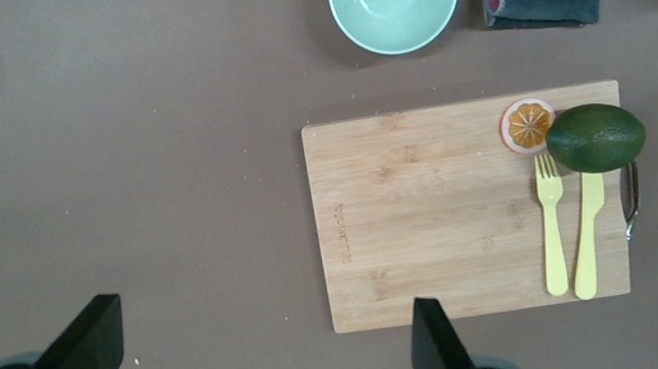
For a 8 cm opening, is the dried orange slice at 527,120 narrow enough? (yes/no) yes
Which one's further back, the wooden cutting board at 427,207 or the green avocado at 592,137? the wooden cutting board
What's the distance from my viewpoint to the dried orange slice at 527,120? 50.3 cm
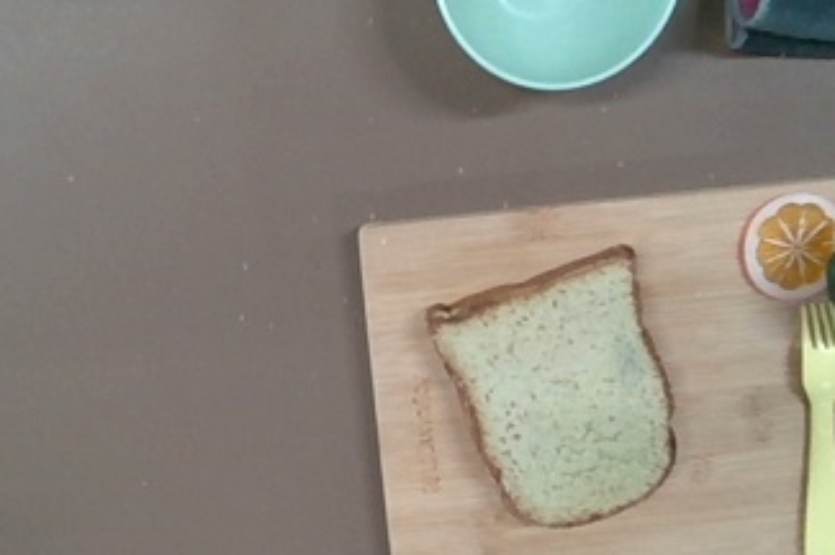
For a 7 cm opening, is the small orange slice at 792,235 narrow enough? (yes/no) yes
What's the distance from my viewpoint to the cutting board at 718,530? 57.0 cm
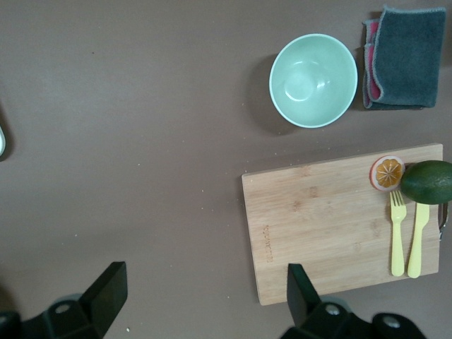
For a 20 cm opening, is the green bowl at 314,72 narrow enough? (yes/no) yes
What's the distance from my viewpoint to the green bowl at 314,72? 39.5 cm
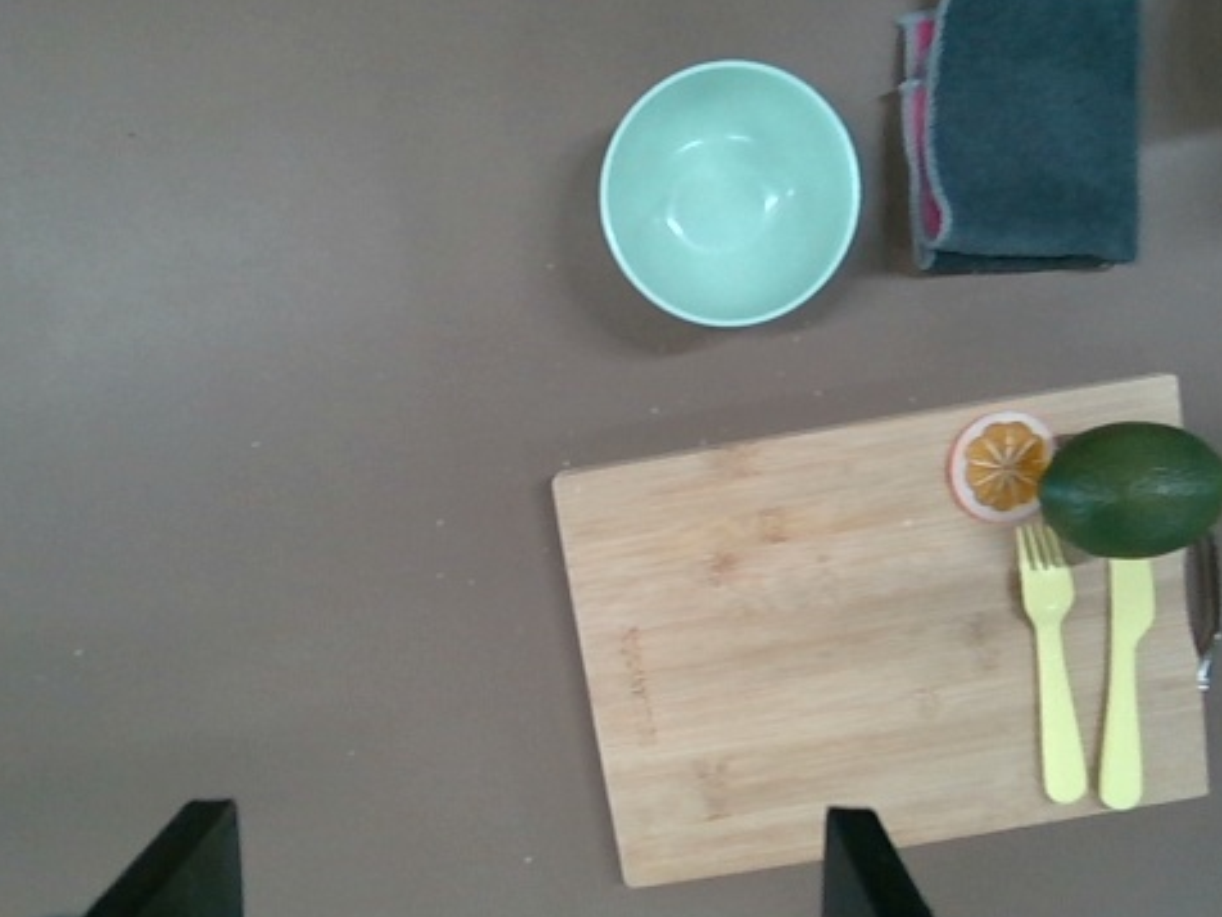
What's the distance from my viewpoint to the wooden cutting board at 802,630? 52.8 cm
